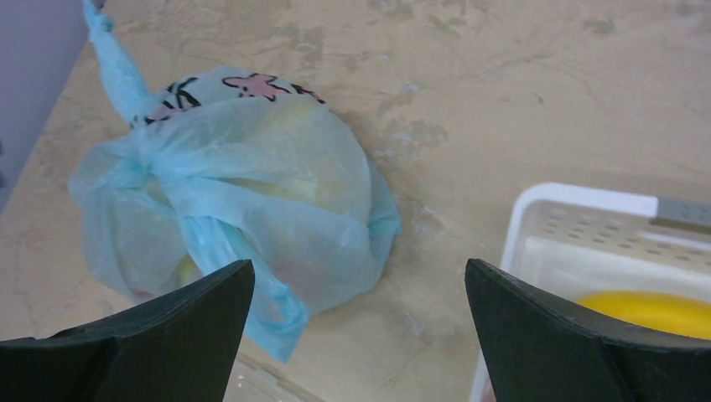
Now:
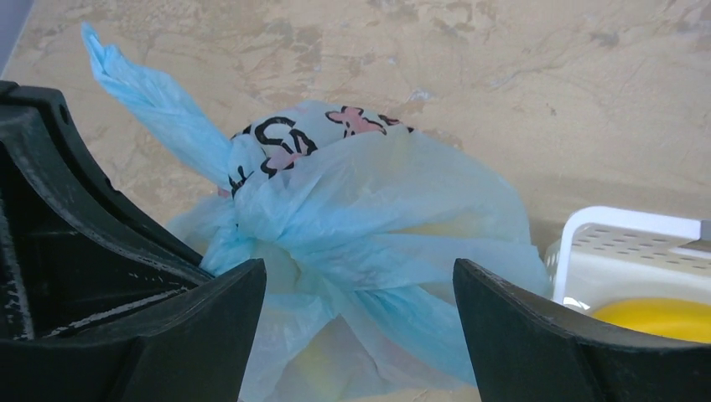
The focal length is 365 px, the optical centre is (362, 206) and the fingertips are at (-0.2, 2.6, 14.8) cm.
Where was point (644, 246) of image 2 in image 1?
[611, 230]
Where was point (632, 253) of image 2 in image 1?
[607, 241]
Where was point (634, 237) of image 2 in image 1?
[593, 217]
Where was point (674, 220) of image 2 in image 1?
[631, 197]
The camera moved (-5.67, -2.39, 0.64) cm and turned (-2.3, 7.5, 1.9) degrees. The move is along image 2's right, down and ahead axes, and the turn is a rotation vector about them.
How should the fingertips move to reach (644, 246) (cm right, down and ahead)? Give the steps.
Match in image 1: (611, 230)
Lens distortion: small
With the camera's turn undone = (611, 230) rotated by (2.3, -7.5, -1.9) degrees = (546, 207)
Parallax in x = 546 − 644 = -98 px
Pixels from centre = 546 − 362 = 184 px
Depth = (focal length × move right − pixels from centre × move ahead) / parallax = (365 × (-5.67) − 184 × 0.64) / (-98) = (-2069.55 − 117.76) / (-98) = -2187.31 / (-98) = 22.3 cm
Right of the camera ≈ 17.5 cm
Down from the camera ≈ 2.5 cm
Offset = (right, down, depth) − fingertips = (17.5, 2.5, 22.3) − (-0.2, 2.6, 14.8) = (17.7, -0.1, 7.5) cm
Between the fingers? no
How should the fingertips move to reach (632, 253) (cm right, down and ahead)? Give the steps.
Match in image 1: (607, 241)
Lens distortion: small
With the camera's turn undone = (607, 241) rotated by (2.3, -7.5, -1.9) degrees = (543, 217)
Parallax in x = 543 − 632 = -89 px
Pixels from centre = 543 − 362 = 181 px
Depth = (focal length × move right − pixels from centre × move ahead) / parallax = (365 × (-5.67) − 181 × 0.64) / (-89) = (-2069.55 − 115.84) / (-89) = -2185.39 / (-89) = 24.6 cm
Right of the camera ≈ 18.5 cm
Down from the camera ≈ 3.2 cm
Offset = (right, down, depth) − fingertips = (18.5, 3.2, 24.6) − (-0.2, 2.6, 14.8) = (18.7, 0.6, 9.8) cm
Between the fingers? no
